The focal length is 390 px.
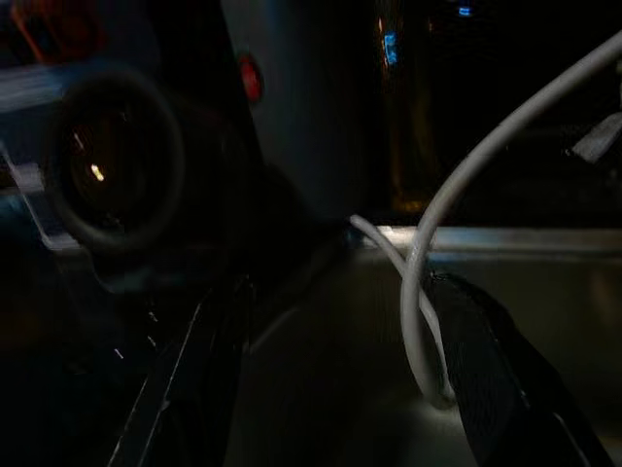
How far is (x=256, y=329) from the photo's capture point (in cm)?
29.9

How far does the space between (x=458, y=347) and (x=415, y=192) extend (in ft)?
1.135

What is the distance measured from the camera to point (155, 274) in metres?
0.348

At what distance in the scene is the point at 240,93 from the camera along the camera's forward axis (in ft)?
1.355

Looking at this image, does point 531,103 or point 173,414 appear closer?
point 173,414

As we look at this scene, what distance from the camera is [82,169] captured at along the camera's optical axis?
1.053 feet

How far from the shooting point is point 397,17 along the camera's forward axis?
360 mm

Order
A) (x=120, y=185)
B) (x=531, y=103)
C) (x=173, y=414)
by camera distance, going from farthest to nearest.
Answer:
(x=120, y=185), (x=531, y=103), (x=173, y=414)

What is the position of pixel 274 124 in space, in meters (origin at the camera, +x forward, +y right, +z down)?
(0.401, -0.035, -0.102)

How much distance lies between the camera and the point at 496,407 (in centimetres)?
7.2

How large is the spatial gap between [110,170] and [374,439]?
351mm

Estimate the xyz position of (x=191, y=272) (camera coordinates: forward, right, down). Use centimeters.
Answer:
(33.2, -9.9, 4.2)

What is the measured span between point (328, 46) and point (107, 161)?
22.5 cm

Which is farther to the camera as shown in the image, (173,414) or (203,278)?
(203,278)

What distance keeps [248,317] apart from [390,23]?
0.350m

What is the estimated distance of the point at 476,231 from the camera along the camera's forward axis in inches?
13.94

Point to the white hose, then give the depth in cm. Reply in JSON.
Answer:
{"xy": [415, 261], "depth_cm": 23.7}

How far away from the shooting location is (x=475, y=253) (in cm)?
35.3
